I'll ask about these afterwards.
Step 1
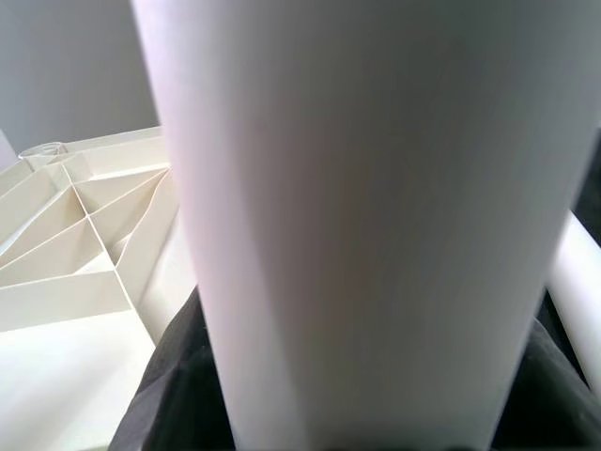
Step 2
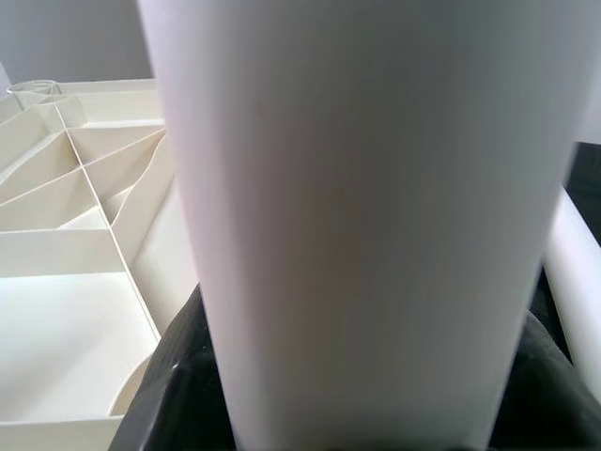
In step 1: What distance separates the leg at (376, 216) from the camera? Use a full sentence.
The camera is separated from the leg at (376, 216) by 46 mm.
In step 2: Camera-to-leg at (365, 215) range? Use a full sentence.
The leg at (365, 215) lies at roughly 47 mm from the camera.
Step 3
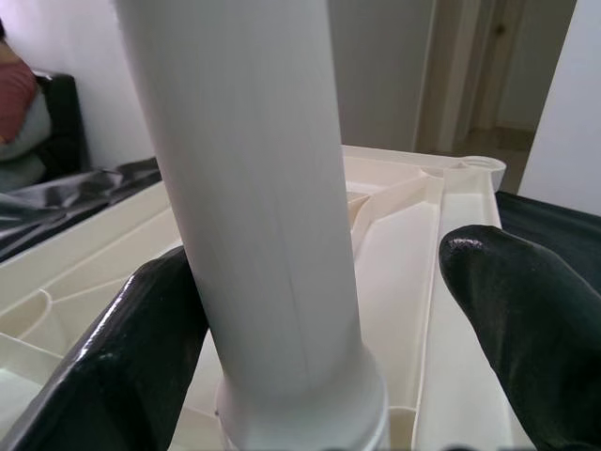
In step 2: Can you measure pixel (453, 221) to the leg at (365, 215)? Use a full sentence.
The real-world distance between pixel (453, 221) and the leg at (365, 215) is approximately 11 mm.
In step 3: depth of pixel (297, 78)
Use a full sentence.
Relative to the camera, pixel (297, 78) sits at a depth of 61 mm.
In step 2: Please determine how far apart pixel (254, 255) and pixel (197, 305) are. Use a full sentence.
The distance from pixel (254, 255) to pixel (197, 305) is 26 mm.
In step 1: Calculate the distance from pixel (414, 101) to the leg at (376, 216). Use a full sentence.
Going straight from pixel (414, 101) to the leg at (376, 216) covers 14 mm.
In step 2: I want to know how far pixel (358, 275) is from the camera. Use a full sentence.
Measured from the camera, pixel (358, 275) is 51 mm away.
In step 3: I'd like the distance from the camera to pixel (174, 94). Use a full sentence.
Pixel (174, 94) is at a depth of 60 mm.
